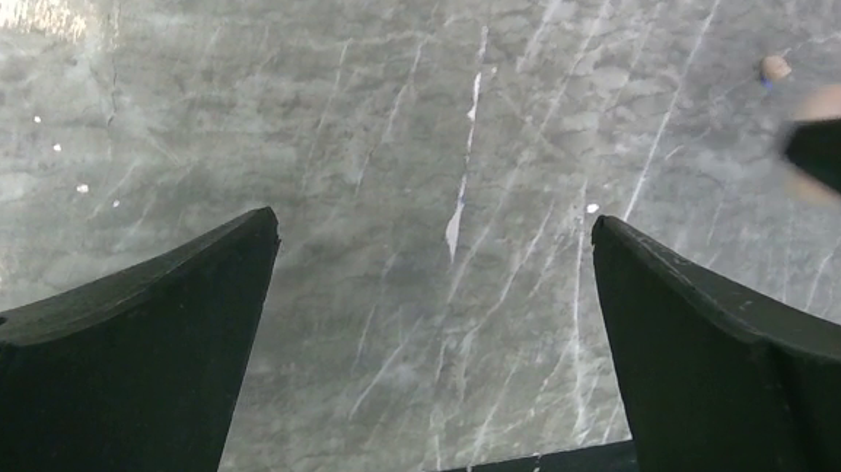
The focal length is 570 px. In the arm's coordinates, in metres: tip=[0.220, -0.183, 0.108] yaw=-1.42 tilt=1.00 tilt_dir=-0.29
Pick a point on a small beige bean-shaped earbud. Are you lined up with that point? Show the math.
Small beige bean-shaped earbud: at (776, 67)
Going straight down, the gripper lands at: (309, 196)
Gap right in the image ≈ 0.309 m
Gap up in the image ≈ 0.075 m
Image right, in the arm's axes = (cos(yaw), sin(yaw)) = (cos(-1.42), sin(-1.42)) = (0.150, -0.989)
Image up, in the arm's axes = (-sin(yaw), cos(yaw)) = (0.989, 0.150)
Move = gap right × image right + gap up × image up = 0.309 × (0.150, -0.989) + 0.075 × (0.989, 0.150) = (0.121, -0.294) m
Goal = tip + move = (0.220, -0.183) + (0.121, -0.294) = (0.341, -0.477) m
Distance to move = √(0.121² + (-0.294)²) = 0.318 m
Lined up (within 0.02 m)? 0.318 ≥ 0.02, so no
